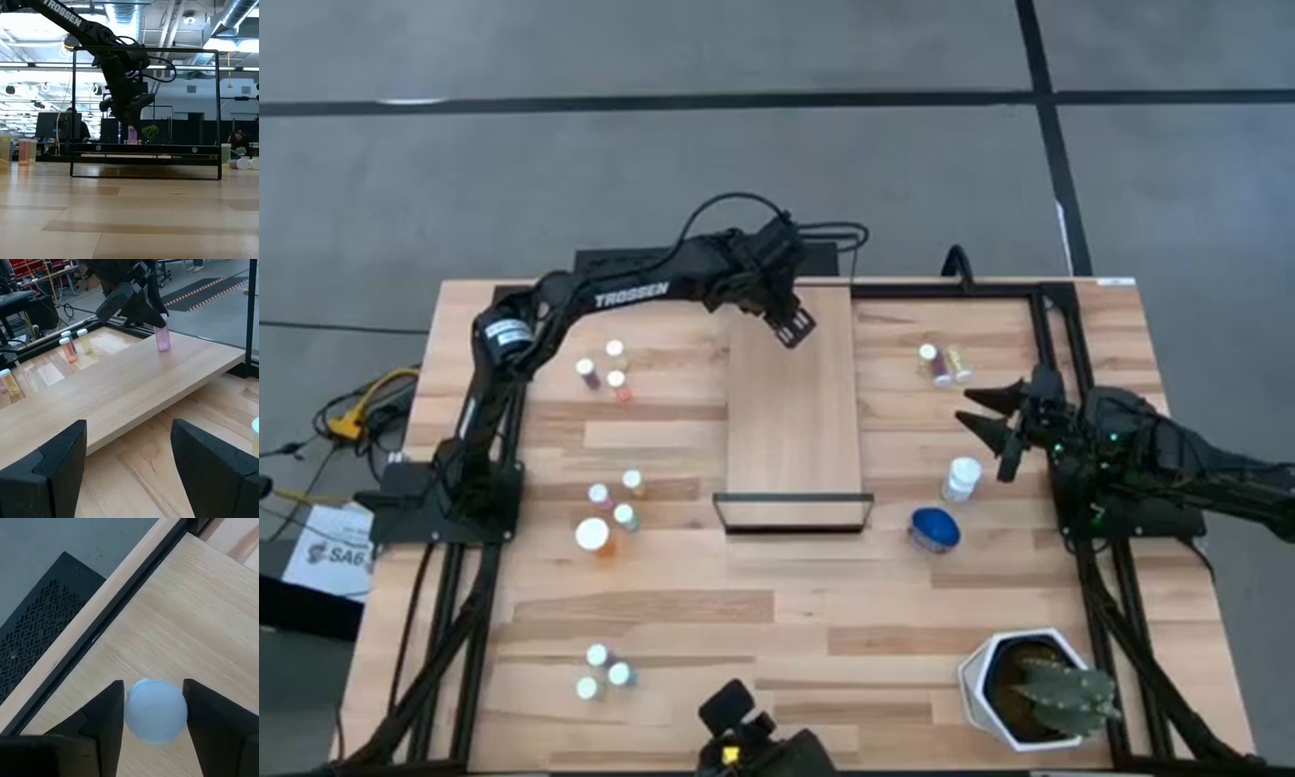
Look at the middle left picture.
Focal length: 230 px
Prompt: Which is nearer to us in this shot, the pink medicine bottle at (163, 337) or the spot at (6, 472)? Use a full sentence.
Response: Between the pink medicine bottle at (163, 337) and the spot at (6, 472), the lens is nearest to the spot at (6, 472).

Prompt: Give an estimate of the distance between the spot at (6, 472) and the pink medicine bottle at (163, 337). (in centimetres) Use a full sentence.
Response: The Euclidean distance from the spot at (6, 472) to the pink medicine bottle at (163, 337) measures 37.8 cm.

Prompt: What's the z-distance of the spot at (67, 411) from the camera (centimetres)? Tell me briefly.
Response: The spot at (67, 411) sits 33.6 cm from the camera.

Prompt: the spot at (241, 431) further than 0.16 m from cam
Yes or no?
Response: Yes

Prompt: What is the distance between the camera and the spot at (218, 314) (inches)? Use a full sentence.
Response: Relative to the camera, the spot at (218, 314) sits at a depth of 117.1 in.

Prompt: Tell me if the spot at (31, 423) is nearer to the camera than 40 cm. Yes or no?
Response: Yes

